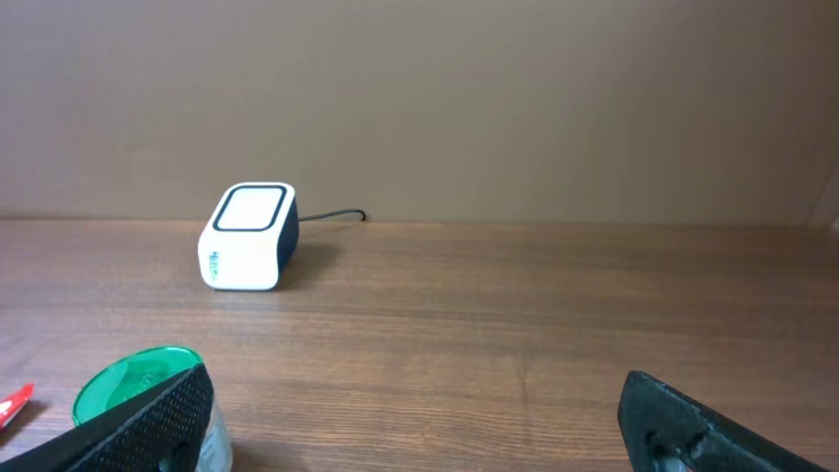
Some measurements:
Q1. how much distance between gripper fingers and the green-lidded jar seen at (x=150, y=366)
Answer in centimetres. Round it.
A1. roughly 23 centimetres

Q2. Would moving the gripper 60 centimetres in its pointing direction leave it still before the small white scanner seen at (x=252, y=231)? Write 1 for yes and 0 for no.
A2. 0

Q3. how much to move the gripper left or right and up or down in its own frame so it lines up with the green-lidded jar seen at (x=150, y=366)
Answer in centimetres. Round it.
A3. 16 centimetres to the left, 10 centimetres down

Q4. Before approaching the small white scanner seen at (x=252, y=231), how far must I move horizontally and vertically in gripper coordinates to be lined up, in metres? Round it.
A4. 0.18 metres to the left, 0.12 metres down

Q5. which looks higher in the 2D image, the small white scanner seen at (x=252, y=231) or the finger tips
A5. the small white scanner seen at (x=252, y=231)

